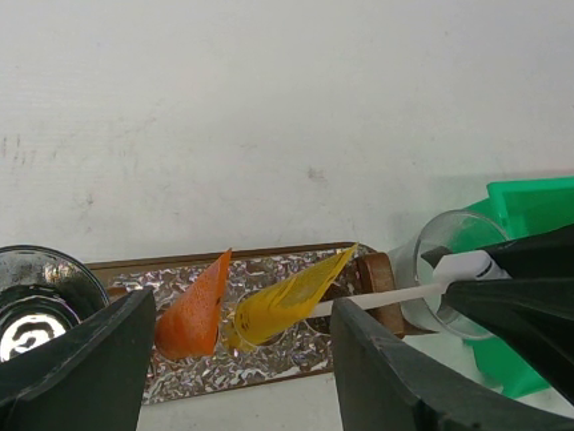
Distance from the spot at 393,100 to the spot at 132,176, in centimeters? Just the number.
27.0
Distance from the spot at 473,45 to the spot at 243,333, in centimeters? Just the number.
45.1
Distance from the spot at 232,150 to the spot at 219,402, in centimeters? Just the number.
20.6
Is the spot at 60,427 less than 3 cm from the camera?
No.
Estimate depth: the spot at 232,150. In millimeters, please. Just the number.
450
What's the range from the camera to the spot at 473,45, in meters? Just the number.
0.595
